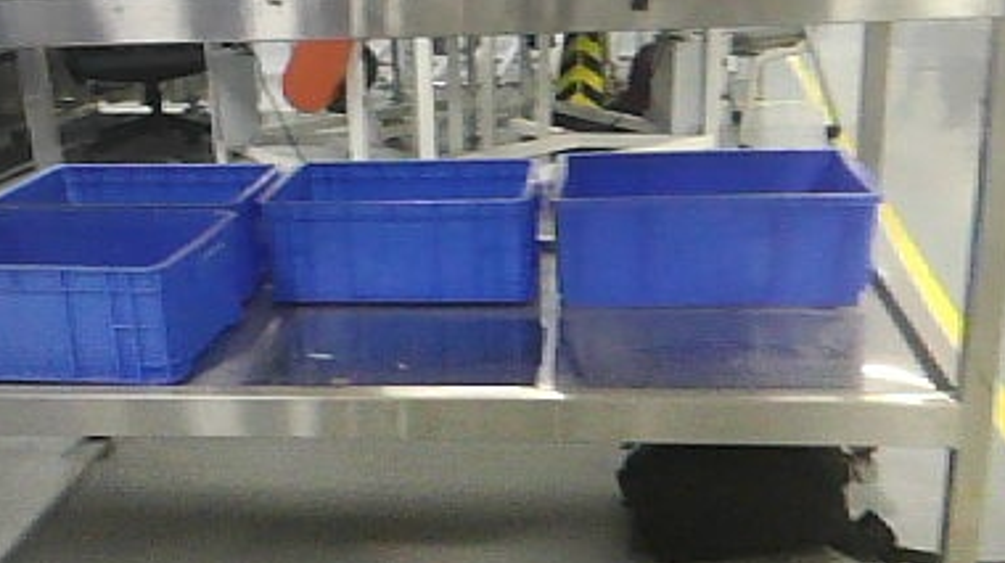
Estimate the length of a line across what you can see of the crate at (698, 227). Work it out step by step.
Real span ≈ 43.3 cm
Endpoints: (559, 227), (874, 227)
Span in the image = 874 - 559 = 315 px
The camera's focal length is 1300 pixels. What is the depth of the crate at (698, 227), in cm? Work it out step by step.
Depth = focal length · real span / span in the image = 1300 · 43.3 / 315 = 178.7 cm
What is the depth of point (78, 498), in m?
2.19
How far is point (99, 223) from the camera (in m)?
2.03
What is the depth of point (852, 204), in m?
1.82
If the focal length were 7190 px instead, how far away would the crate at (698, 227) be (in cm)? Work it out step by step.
Depth = focal length · real span / span in the image = 7190 · 43.3 / 315 = 988.3 cm
